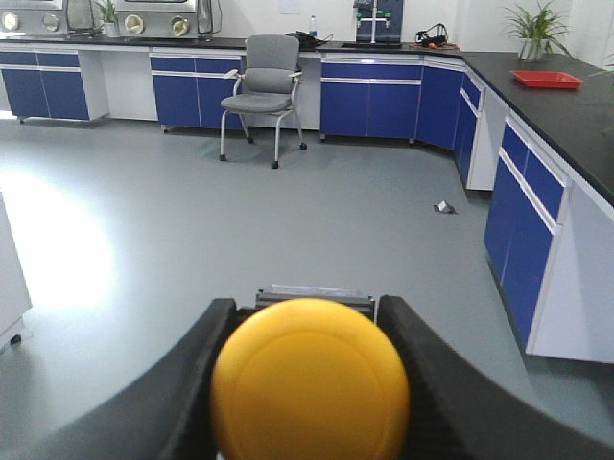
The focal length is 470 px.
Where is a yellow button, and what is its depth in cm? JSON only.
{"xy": [309, 384], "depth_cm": 8.6}
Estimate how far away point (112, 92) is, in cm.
447.2
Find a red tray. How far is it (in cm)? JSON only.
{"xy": [545, 79], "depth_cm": 223.5}
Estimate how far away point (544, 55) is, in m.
3.267
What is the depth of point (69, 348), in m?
1.676
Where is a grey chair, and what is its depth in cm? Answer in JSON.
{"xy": [264, 90], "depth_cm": 375.0}
